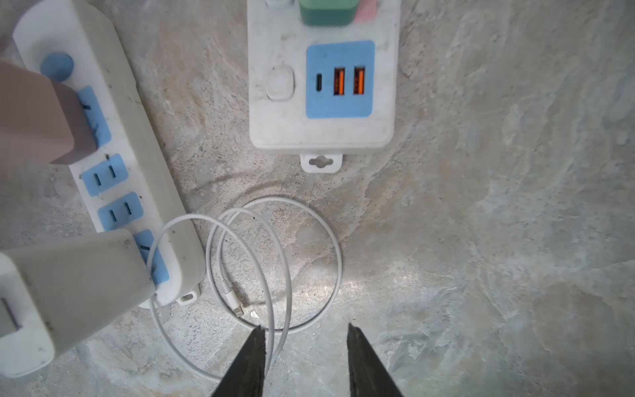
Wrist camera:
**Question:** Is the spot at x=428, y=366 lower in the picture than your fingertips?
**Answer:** Yes.

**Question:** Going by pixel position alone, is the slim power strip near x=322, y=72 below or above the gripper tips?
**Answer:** The slim power strip near x=322, y=72 appears above the gripper tips in the camera image.

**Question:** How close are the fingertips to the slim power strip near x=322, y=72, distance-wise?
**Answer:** The gap is 120 millimetres.

